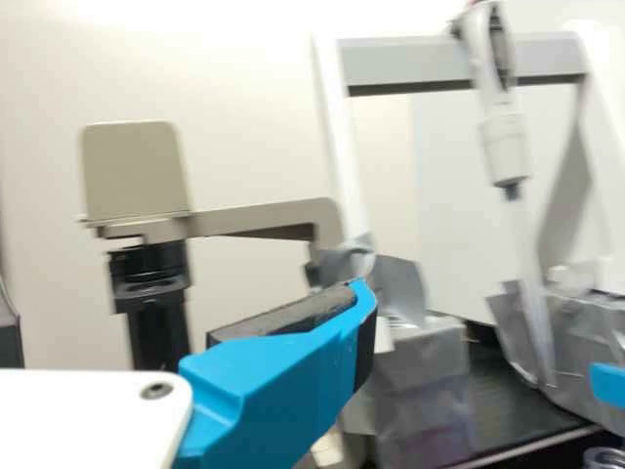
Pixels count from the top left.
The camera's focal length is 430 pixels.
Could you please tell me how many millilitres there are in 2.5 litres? 2,500 millilitres
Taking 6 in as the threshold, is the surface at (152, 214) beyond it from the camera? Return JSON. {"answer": true}
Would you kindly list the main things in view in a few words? Gripper, pipette, white frame, taped blocks, beige-and-black device
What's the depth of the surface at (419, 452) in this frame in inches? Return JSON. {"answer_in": 13.7}
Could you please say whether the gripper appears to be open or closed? The gripper appears to be open.
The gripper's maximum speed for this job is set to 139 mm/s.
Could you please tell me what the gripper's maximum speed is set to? The gripper's maximum speed is set to 139 mm/s.
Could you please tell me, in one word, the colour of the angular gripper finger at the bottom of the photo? Blue
